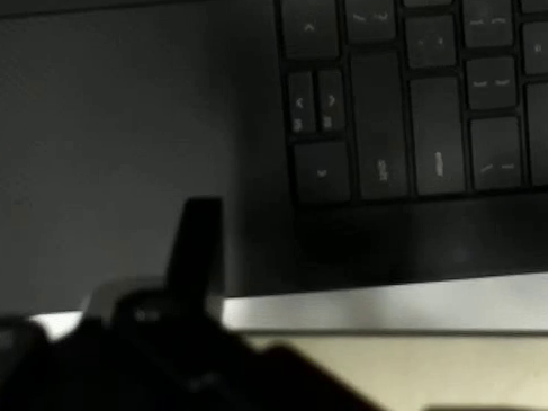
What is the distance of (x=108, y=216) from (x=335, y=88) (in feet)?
0.270

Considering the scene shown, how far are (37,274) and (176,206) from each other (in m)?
0.050

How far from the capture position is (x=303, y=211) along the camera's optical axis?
261 mm

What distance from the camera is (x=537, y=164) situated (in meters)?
0.253

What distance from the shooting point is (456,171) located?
25.4 centimetres

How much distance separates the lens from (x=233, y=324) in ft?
0.925

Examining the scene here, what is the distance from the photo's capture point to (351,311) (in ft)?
0.921

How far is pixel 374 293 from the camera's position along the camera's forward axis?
279mm

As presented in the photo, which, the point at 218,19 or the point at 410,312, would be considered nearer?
the point at 218,19

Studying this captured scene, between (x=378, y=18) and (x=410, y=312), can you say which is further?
(x=410, y=312)

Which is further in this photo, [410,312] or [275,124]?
[410,312]

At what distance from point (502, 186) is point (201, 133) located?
9.5cm

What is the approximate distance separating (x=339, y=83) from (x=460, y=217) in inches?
2.25

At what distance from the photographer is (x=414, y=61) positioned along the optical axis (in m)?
0.247

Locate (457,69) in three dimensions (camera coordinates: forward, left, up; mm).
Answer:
(249, -56, 42)

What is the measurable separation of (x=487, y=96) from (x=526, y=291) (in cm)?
7.2

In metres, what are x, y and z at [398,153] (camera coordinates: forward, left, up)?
(0.254, -0.039, 0.016)

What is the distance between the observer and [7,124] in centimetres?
25.8

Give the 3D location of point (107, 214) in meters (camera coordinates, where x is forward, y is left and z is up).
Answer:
(0.263, 0.053, -0.003)

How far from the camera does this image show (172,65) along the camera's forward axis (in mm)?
252

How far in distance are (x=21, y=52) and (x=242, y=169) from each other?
7.7cm
